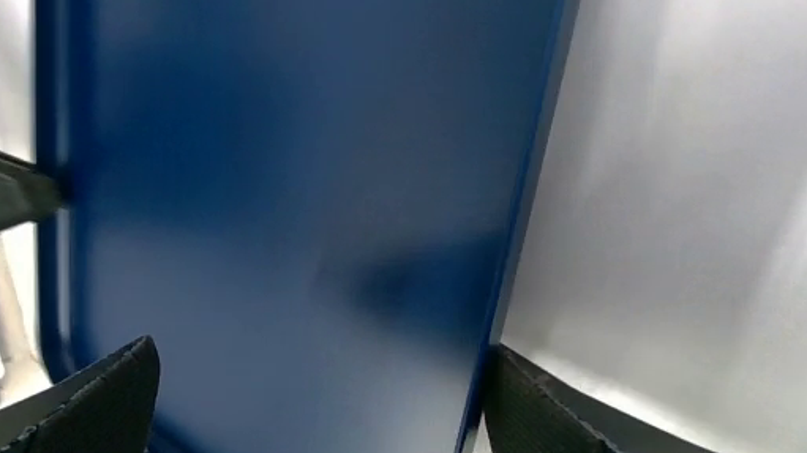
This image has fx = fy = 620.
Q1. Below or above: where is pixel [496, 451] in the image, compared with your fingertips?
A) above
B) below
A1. B) below

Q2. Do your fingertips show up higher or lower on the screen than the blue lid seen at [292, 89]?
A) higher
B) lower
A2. B) lower

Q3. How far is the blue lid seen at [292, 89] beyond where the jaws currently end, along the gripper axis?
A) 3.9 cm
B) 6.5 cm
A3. B) 6.5 cm

